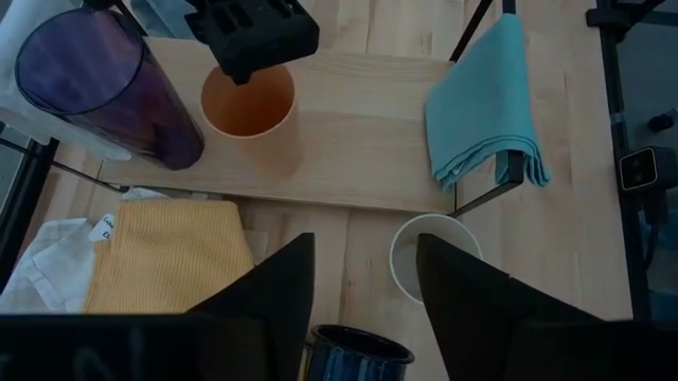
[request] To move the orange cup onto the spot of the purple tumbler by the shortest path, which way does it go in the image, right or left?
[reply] Left
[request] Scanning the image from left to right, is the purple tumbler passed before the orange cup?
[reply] Yes
